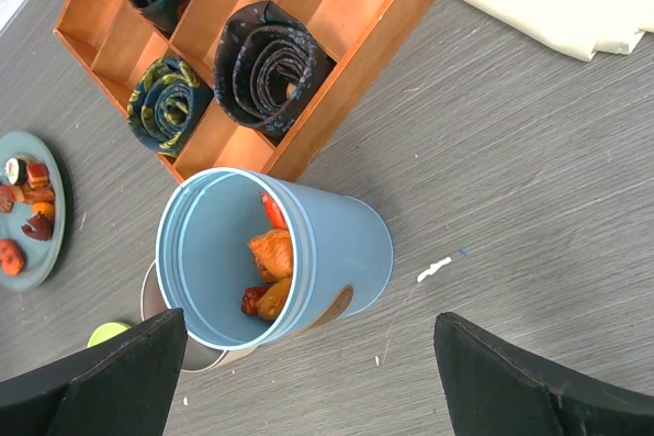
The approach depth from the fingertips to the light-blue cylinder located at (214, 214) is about 0.133 metres.
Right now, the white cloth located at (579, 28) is 0.274 metres from the gripper tips.
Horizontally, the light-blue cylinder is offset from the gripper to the left.
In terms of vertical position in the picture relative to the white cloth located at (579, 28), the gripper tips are further down.
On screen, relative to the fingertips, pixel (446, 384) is lower.
